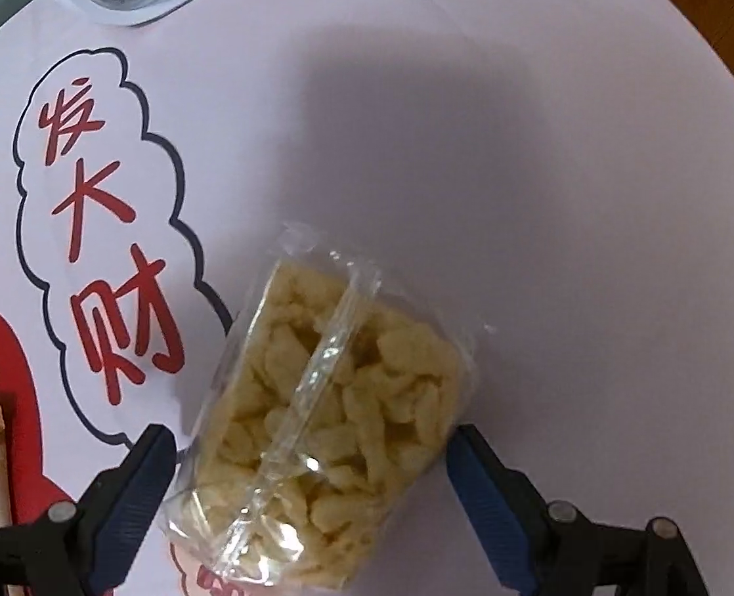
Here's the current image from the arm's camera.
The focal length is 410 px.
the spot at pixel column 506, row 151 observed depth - 140 millimeters
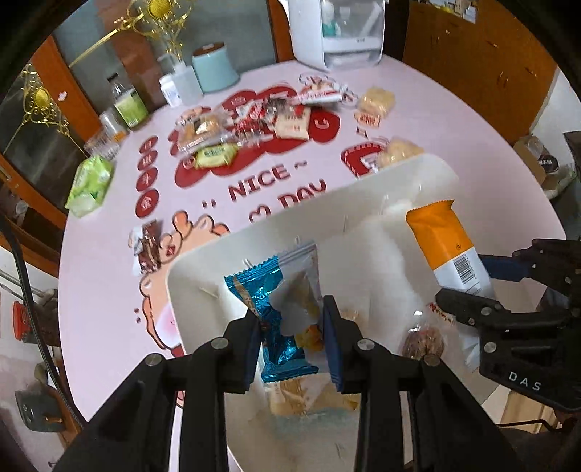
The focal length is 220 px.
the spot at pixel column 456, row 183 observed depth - 193 millimeters
